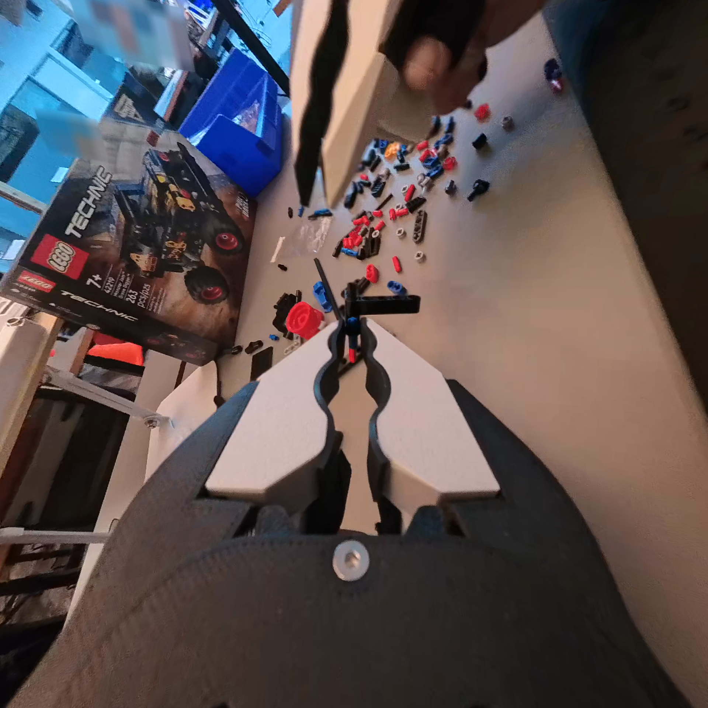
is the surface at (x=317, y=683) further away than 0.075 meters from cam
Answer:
no
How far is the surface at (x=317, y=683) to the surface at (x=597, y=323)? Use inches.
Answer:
7.0
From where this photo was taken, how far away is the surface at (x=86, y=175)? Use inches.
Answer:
10.9
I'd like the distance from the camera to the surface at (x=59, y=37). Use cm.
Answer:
471.0
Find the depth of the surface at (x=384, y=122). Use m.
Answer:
0.150
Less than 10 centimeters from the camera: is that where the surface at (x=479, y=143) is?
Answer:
no
